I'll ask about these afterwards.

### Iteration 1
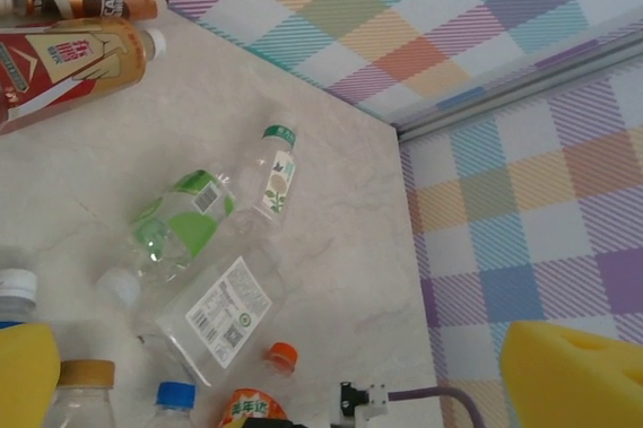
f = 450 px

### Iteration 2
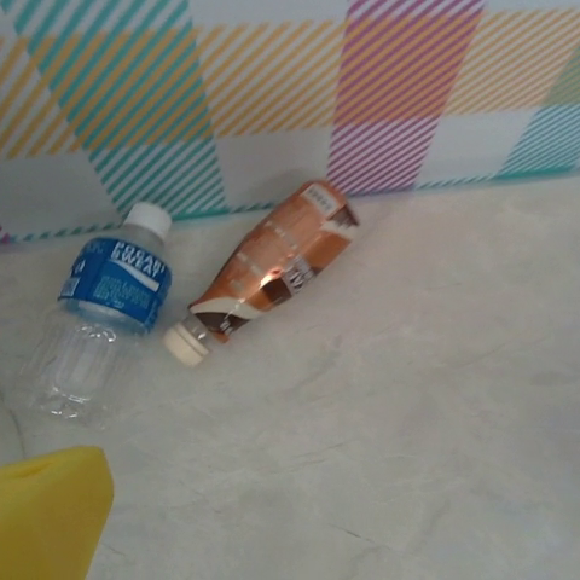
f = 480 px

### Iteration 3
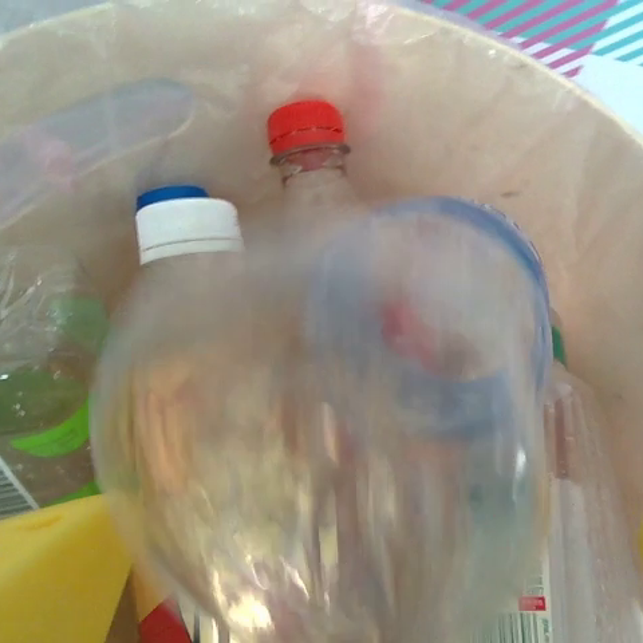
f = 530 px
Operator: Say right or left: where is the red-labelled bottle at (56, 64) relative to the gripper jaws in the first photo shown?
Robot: left
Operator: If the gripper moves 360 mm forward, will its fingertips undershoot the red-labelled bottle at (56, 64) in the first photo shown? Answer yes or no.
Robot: no
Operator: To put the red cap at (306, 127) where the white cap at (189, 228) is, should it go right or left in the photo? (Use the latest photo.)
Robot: left
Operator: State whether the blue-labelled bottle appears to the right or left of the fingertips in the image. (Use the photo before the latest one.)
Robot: left
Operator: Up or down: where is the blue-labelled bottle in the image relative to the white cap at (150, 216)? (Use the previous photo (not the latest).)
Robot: down
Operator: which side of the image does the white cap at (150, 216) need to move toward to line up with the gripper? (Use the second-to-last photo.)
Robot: right
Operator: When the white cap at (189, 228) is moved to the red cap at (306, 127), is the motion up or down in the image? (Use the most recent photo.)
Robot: up
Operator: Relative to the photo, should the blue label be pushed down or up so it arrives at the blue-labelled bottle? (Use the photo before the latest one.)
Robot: down
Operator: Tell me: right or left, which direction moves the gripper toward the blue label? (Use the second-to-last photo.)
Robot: left
